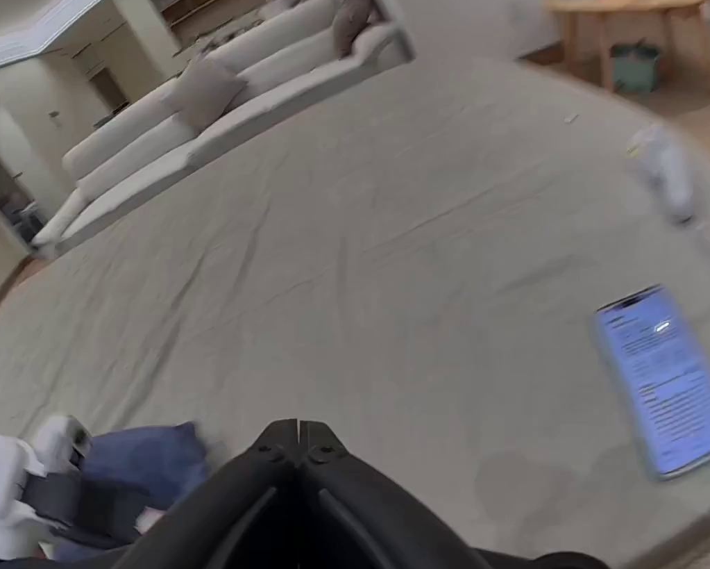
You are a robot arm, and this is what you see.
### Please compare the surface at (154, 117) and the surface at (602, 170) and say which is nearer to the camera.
surface at (602, 170)

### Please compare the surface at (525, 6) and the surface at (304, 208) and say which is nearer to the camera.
surface at (304, 208)

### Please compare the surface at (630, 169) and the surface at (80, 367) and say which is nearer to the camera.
surface at (630, 169)

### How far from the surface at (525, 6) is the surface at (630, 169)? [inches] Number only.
70.4

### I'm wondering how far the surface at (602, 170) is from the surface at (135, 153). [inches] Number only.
108.5

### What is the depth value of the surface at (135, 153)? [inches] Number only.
92.1

